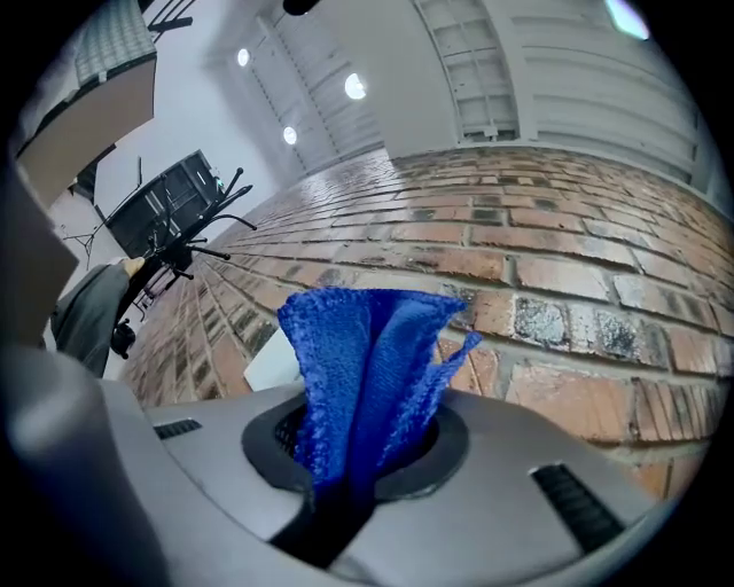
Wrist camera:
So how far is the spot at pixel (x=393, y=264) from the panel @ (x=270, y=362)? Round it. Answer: It comes to 19 centimeters.
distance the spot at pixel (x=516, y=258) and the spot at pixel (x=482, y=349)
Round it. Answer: Estimated: 12 centimeters.
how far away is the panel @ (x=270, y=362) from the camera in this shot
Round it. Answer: 17 centimeters, roughly.
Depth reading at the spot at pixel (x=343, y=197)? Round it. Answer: About 57 centimeters.
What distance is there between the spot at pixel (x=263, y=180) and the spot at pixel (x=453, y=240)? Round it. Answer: It comes to 553 centimeters.
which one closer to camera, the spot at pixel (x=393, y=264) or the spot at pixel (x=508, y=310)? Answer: Should be the spot at pixel (x=508, y=310).
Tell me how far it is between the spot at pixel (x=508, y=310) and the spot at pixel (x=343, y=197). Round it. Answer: Somewhere around 60 centimeters.
